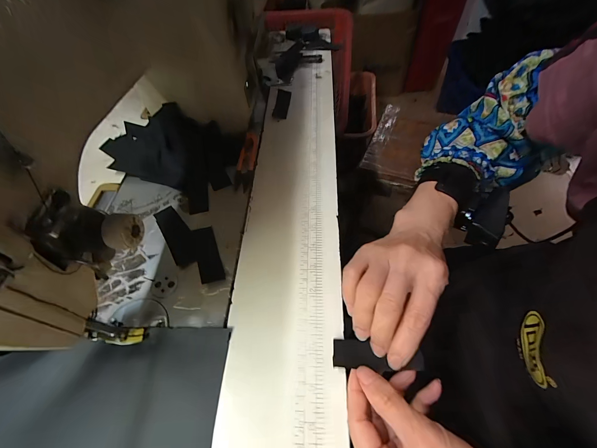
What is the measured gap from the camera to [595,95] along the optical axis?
209 millimetres

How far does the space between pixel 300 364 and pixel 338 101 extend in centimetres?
81.6

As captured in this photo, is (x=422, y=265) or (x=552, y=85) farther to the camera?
(x=552, y=85)

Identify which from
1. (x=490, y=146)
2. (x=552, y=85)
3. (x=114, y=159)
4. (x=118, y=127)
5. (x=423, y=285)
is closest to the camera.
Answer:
(x=423, y=285)

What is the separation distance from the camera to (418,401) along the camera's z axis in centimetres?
20.8

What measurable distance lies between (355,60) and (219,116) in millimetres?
1105

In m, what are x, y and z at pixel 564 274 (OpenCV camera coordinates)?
(0.314, 0.060, 0.307)

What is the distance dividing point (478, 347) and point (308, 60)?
540 millimetres

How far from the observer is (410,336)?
19.6 centimetres

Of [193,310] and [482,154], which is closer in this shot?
[193,310]

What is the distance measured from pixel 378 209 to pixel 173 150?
27.96 inches

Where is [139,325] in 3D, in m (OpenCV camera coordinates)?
(-0.153, 0.097, 0.249)

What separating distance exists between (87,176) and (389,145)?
0.674m

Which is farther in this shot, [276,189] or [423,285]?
[276,189]

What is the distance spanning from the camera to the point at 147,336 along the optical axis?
0.241 meters

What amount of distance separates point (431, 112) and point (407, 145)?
0.960 meters

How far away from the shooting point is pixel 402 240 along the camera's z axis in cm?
24.2

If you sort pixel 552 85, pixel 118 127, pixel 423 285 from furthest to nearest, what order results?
pixel 118 127, pixel 552 85, pixel 423 285

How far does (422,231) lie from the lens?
259 mm

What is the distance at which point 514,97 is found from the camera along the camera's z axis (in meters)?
0.271

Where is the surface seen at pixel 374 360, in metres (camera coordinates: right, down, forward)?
(0.063, 0.112, 0.214)

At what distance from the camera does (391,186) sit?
0.703 meters

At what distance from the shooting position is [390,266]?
0.211m
